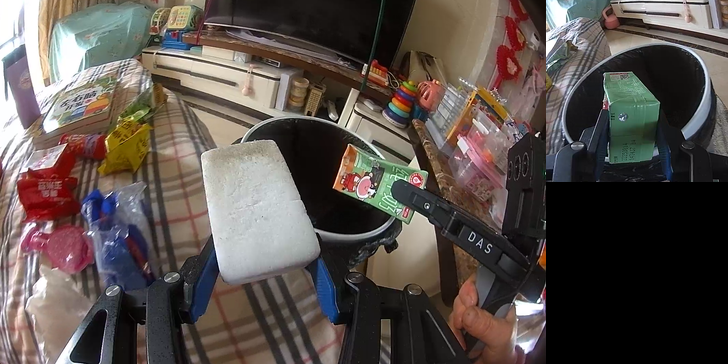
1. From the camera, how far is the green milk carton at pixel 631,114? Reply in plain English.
Looking through the camera, the green milk carton at pixel 631,114 is about 10.1 cm away.
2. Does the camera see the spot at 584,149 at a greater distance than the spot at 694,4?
No
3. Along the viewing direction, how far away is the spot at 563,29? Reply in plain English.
Measured from the camera, the spot at 563,29 is 62.5 cm away.
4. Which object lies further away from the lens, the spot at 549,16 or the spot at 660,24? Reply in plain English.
Looking at the spot at 549,16 and the spot at 660,24, the one further back is the spot at 549,16.
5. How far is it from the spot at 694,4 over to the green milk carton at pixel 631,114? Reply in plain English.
The green milk carton at pixel 631,114 lies at a distance from the spot at 694,4 of about 104.1 cm.
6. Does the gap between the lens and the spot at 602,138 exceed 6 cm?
Yes
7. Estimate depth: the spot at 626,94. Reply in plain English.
From the viewpoint of this photo, the spot at 626,94 is 11.5 cm away.
